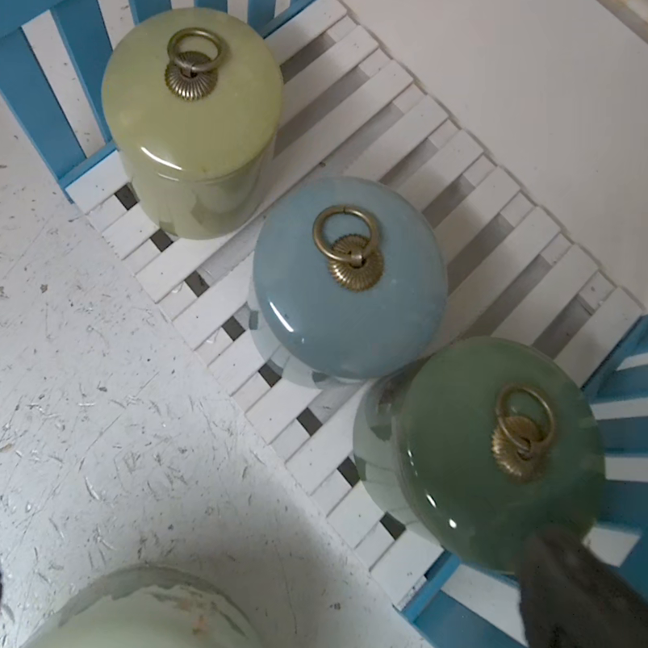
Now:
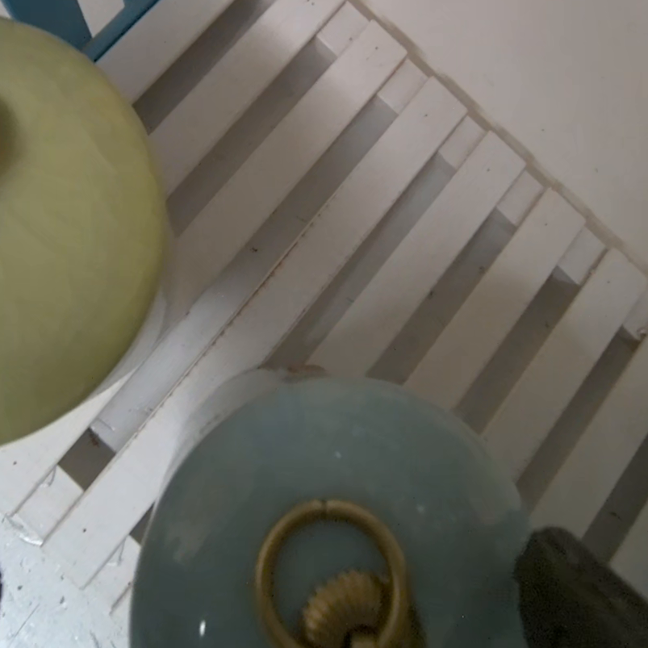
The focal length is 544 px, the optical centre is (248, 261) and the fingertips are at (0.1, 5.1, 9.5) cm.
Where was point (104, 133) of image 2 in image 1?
[263, 62]
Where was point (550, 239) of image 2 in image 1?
[496, 195]
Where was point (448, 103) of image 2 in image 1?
[436, 111]
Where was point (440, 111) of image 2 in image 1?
[431, 115]
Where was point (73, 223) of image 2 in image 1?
[249, 91]
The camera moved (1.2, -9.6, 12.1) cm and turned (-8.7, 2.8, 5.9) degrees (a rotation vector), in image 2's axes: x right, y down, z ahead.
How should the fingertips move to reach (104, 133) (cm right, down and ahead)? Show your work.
Same point in image 1: (263, 62)
Lens distortion: small, but non-square pixels can throw off triangulation
Estimated depth ≈ 10.1 cm
Right of the camera ≈ -2.7 cm
Down from the camera ≈ -2.2 cm
Offset = (right, down, depth) − fingertips = (-2.7, -2.2, 10.1) − (0.1, 5.1, 9.5) = (-2.8, -7.3, 0.6) cm
If I closed now, would that point be between the fingertips? no
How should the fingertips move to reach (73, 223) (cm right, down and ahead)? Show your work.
Same point in image 1: (249, 91)
Lens distortion: small, but non-square pixels can throw off triangulation
Estimated depth ≈ 9.8 cm
Right of the camera = (x − centre x) × depth / focal length = (73 − 248) × 9.8 / 544 = -3.2 cm
Down from the camera = (y − centre y) × depth / focal length = (223 − 261) × 9.8 / 544 = -0.7 cm
Offset = (right, down, depth) − fingertips = (-3.2, -0.7, 9.8) − (0.1, 5.1, 9.5) = (-3.3, -5.8, 0.3) cm
If I closed now, would that point be between the fingertips? no
